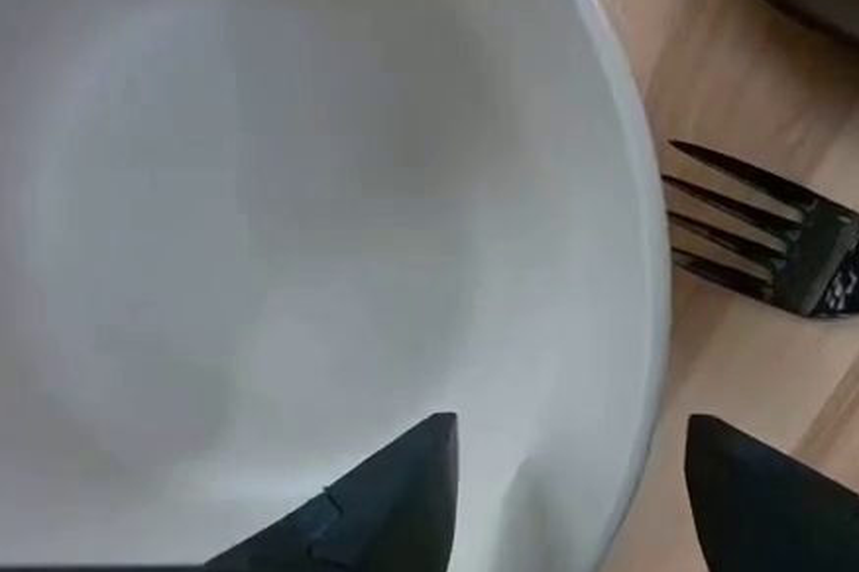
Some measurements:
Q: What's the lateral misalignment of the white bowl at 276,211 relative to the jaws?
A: Left: 67 mm
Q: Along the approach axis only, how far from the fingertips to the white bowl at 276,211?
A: About 51 mm
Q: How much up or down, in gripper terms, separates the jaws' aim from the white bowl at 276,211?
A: Up: 33 mm
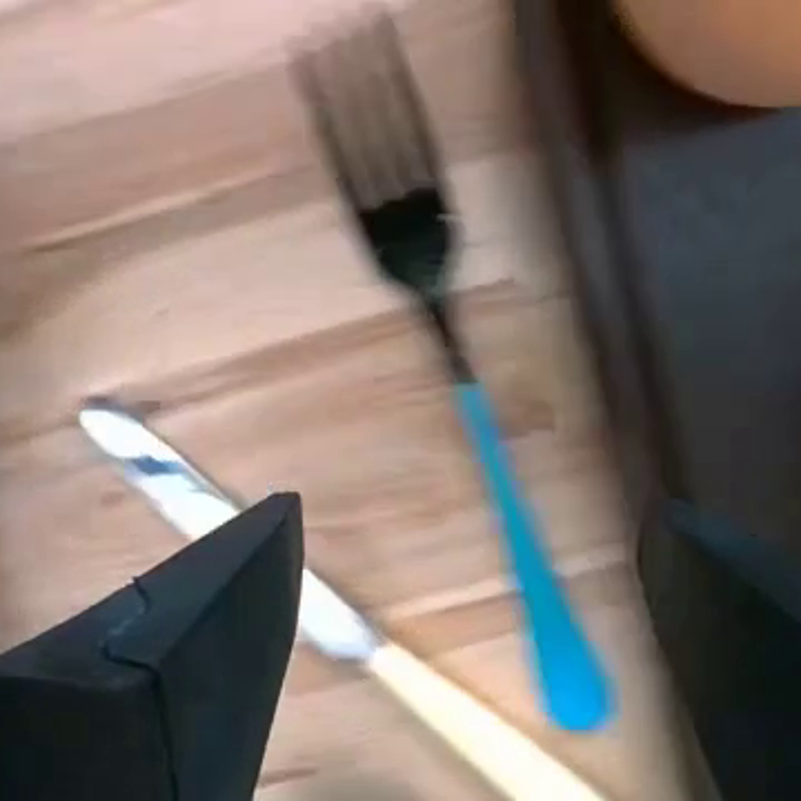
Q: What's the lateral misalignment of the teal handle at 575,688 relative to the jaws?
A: Right: 37 mm
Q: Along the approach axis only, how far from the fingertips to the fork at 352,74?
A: About 103 mm
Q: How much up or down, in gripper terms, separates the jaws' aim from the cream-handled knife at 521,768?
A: Down: 120 mm
